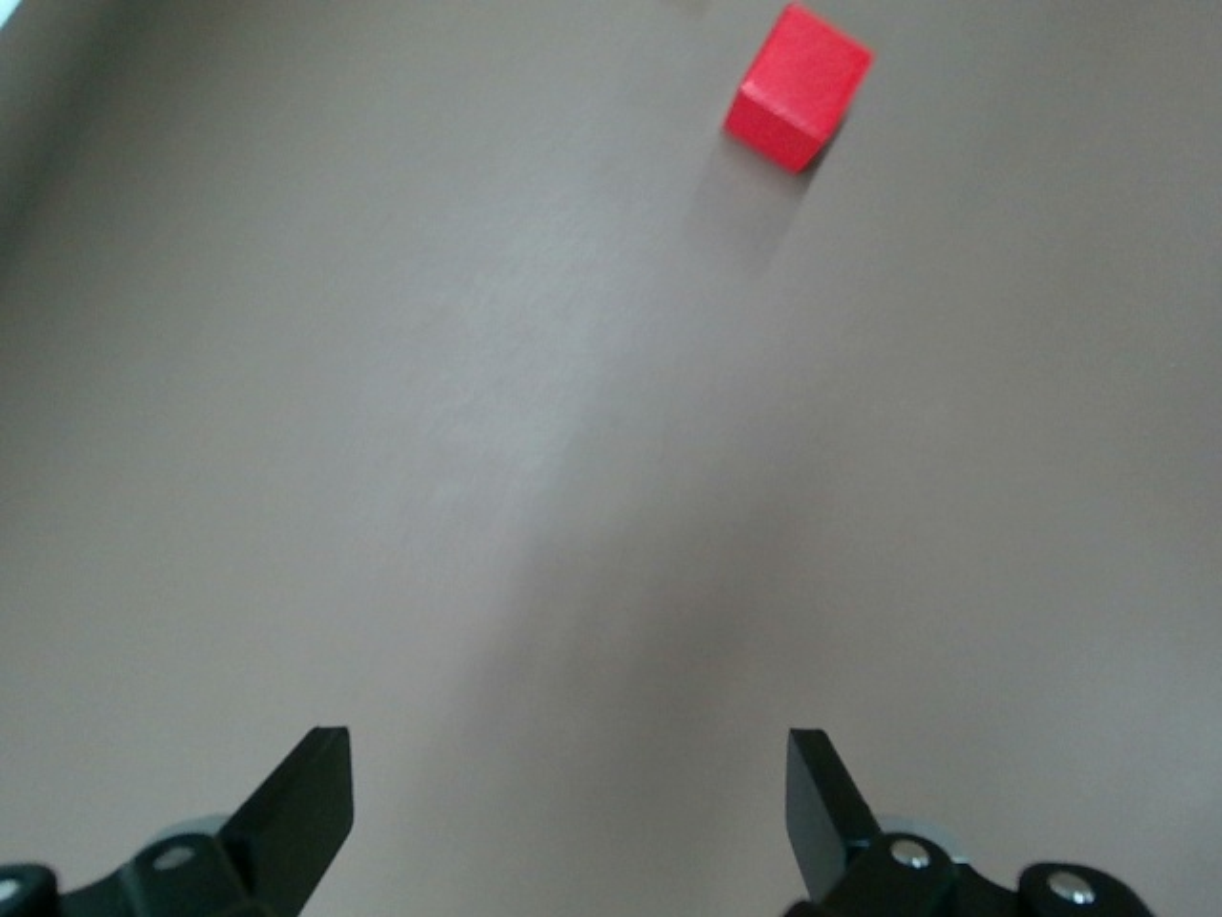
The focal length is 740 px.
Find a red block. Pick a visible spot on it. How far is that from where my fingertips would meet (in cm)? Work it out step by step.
Where the fingertips would meet: at (570, 746), depth: about 16.4 cm
Red block: at (804, 77), depth: about 34.7 cm
Forward = object depth - fingertip depth = 34.7 - 16.4 = 18.3 cm
Right of the fingertips: about 9.9 cm
Down from the fingertips: about -24.6 cm
Total distance = sqrt(forward^2 + right^2 + down^2) = sqrt(18.3^2 + 9.9^2 + (-24.6)^2) = 32.2 cm
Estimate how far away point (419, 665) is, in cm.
38.0
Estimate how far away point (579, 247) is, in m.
0.384
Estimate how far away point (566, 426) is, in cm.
38.5
